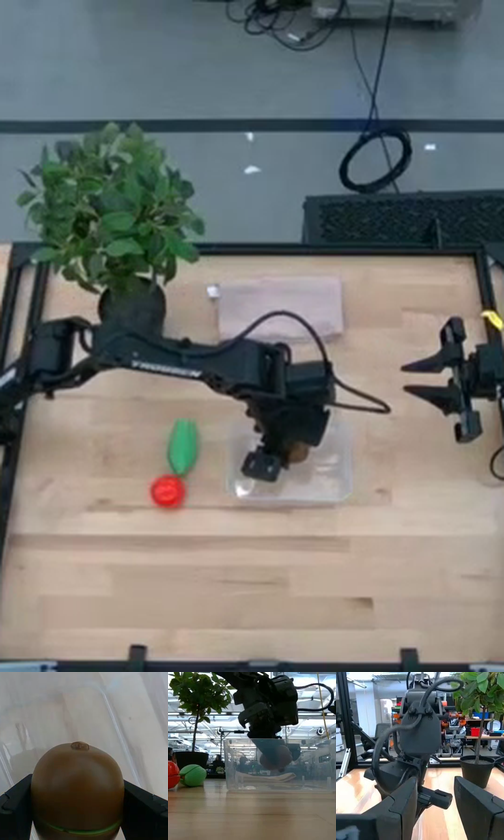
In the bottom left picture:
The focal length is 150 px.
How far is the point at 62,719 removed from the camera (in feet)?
0.47

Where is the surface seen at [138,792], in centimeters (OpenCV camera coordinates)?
(2.8, 1.9, 8.3)

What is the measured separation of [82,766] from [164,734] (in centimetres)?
14.3

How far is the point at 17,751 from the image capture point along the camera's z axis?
13.0 cm

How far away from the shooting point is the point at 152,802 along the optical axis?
0.07m

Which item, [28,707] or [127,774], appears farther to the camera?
[127,774]

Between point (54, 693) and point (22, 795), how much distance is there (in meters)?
0.10

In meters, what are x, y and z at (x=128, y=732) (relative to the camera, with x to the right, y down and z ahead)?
(0.045, -0.024, 0.166)

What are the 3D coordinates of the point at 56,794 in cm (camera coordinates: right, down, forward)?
(-1.2, 1.7, 6.7)

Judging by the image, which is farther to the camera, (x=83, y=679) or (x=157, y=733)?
(x=157, y=733)

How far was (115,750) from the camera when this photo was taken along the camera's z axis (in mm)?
161

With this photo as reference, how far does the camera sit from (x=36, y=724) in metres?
0.14

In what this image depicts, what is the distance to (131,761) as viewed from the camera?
0.545 feet

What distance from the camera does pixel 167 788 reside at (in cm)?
18.0

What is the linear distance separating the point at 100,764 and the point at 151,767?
0.12 metres

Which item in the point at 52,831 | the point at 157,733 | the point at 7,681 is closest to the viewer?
the point at 52,831

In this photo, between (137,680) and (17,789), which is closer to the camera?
(17,789)

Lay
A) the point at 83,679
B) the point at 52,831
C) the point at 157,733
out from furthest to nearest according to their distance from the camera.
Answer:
1. the point at 157,733
2. the point at 83,679
3. the point at 52,831

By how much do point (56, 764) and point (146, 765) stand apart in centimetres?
12.7

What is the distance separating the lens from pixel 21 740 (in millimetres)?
131

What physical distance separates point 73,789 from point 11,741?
9.0cm

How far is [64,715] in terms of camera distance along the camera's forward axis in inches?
5.69
